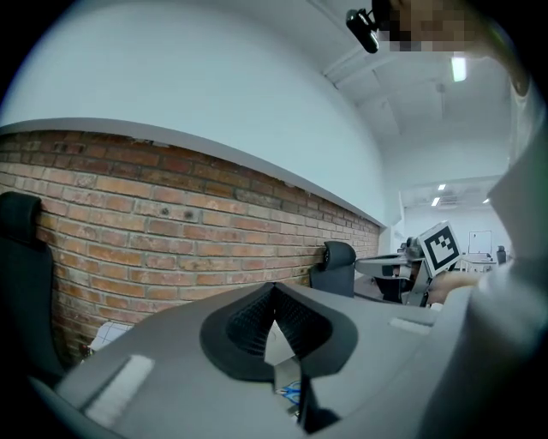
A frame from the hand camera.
Question: So how far away from us is the point at (344, 278) in this picture?
1: 176 cm
2: 117 cm
3: 77 cm
Answer: 3: 77 cm

Question: What's the depth of the point at (292, 109) in this frame?
1: 117 cm
2: 11 cm
3: 25 cm
4: 54 cm
Answer: 4: 54 cm

Question: Q: distance between the point at (292, 109) and the point at (175, 277)?
1: 8 cm
2: 90 cm
3: 41 cm
4: 19 cm
Answer: 2: 90 cm

Question: How much distance separates the camera from the point at (181, 172)?
1: 70 cm
2: 13 cm
3: 40 cm
4: 23 cm
Answer: 3: 40 cm

Question: What's the difference between how far the point at (327, 196) is and how far the point at (194, 306) is from the camera?
1: 117 cm
2: 198 cm
3: 69 cm
4: 41 cm
Answer: 3: 69 cm

Question: Would you say the point at (296, 255) lies more than 30 cm from where the camera is?
1: Yes
2: No
Answer: 1: Yes

Question: How much distance lies between the point at (296, 255) and the point at (327, 196), point to point?
1: 9 cm
2: 19 cm
3: 5 cm
4: 40 cm
Answer: 4: 40 cm

Question: depth from camera for the point at (175, 277)
1: 73 cm
2: 37 cm
Answer: 2: 37 cm

